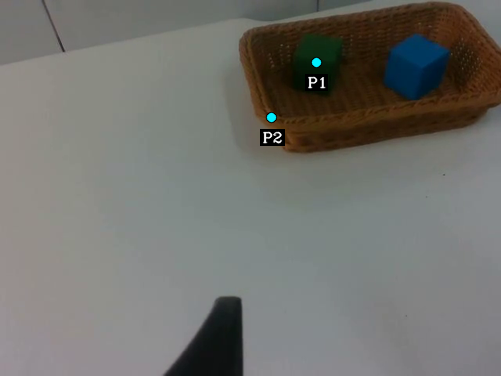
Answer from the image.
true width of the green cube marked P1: 0.060 m
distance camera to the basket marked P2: 0.496 m
